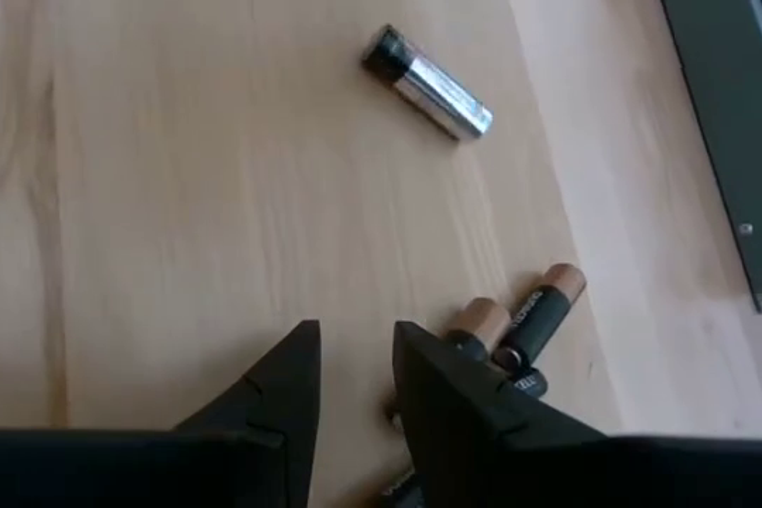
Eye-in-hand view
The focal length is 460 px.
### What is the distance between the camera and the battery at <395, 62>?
Around 5.8 in.

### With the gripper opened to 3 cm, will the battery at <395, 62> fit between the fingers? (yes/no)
Yes

